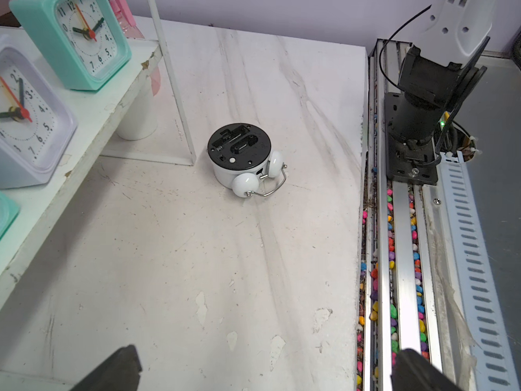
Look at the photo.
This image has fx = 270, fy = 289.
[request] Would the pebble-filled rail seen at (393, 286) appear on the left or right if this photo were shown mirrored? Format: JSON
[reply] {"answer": "left"}
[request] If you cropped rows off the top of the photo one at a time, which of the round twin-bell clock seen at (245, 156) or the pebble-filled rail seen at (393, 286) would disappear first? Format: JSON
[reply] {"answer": "the round twin-bell clock"}
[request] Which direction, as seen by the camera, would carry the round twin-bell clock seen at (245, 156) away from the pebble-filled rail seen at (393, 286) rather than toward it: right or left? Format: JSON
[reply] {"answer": "left"}
